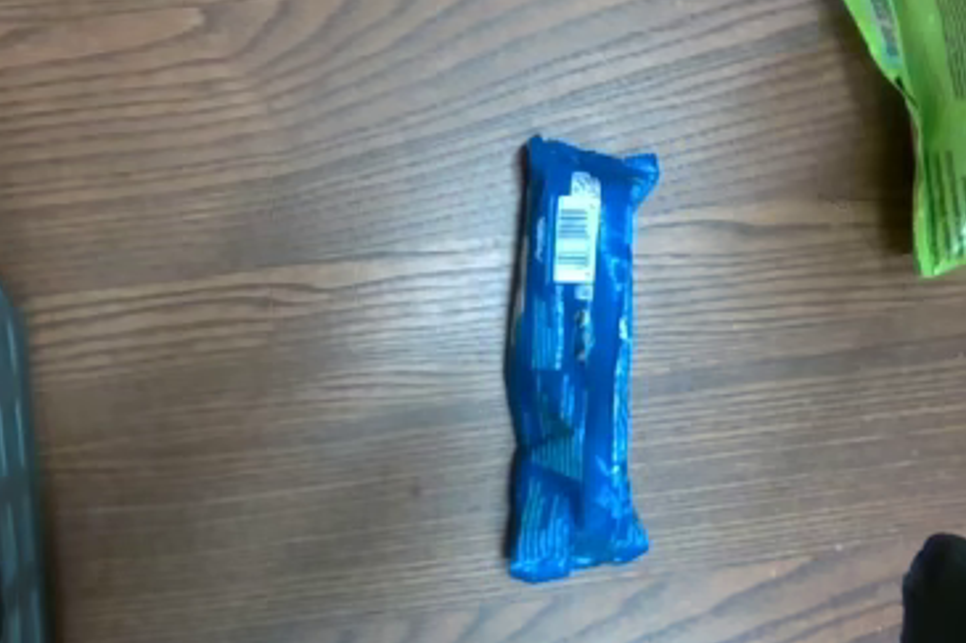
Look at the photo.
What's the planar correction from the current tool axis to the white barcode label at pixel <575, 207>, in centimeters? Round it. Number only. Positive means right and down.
(6, 6)

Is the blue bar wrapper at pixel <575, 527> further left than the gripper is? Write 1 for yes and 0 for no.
0

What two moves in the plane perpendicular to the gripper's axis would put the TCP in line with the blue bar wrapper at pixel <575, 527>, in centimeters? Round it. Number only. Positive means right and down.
(6, 19)

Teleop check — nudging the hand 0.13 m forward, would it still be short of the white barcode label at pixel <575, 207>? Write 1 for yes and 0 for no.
1

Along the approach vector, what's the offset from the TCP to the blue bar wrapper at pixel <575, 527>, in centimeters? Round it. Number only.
21

